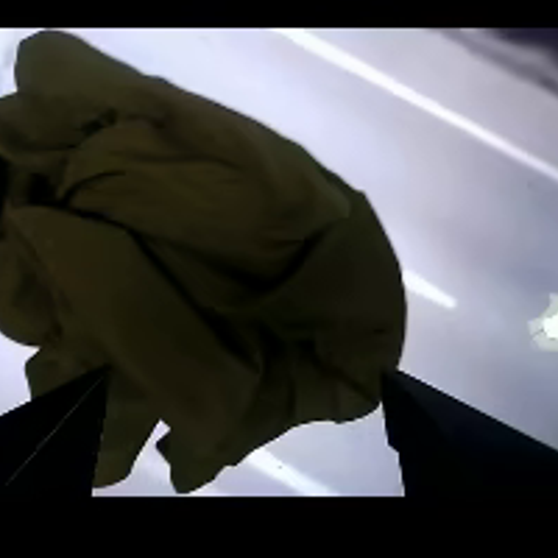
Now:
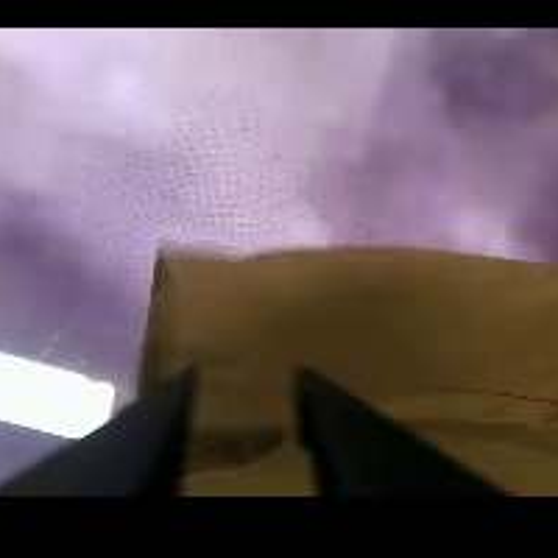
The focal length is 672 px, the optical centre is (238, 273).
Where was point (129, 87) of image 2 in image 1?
out of view
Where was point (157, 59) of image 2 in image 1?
out of view
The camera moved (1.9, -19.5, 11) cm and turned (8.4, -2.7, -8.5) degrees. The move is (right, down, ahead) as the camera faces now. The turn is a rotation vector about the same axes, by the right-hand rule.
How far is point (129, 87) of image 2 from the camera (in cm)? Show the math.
In image 1: out of view, so can't triangulate
Estimated depth ≈ 26.8 cm
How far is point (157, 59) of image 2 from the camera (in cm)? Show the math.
In image 1: out of view, so can't triangulate
Estimated depth ≈ 26.9 cm
